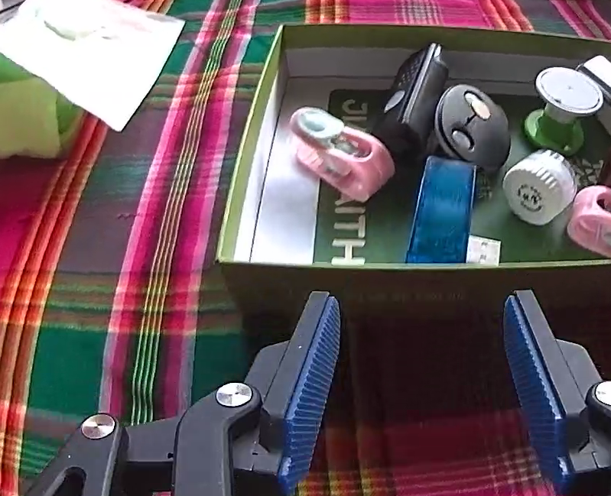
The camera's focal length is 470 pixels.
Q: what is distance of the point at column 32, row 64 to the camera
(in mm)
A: about 200 millimeters
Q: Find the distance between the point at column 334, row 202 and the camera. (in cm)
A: about 20.2 centimeters
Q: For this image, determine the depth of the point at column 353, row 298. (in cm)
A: about 15.9 centimeters
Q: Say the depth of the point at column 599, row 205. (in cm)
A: about 16.6 centimeters
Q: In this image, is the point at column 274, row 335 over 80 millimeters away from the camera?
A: yep
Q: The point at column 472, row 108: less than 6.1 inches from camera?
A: nope
